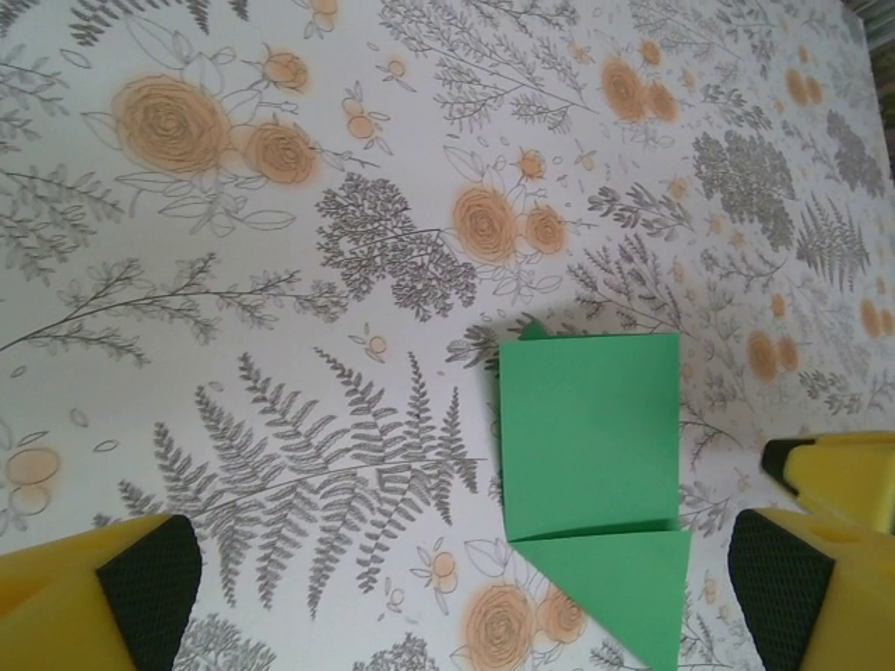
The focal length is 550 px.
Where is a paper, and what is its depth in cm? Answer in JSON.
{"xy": [589, 404], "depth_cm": 26.5}
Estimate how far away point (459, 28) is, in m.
0.30
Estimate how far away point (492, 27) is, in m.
0.31
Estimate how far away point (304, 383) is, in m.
0.22
